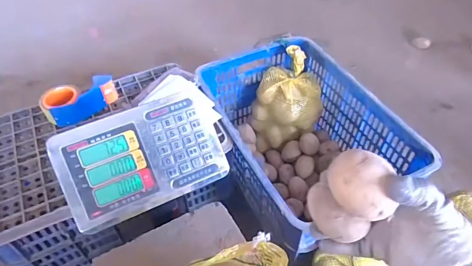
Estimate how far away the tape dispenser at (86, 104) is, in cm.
80.1
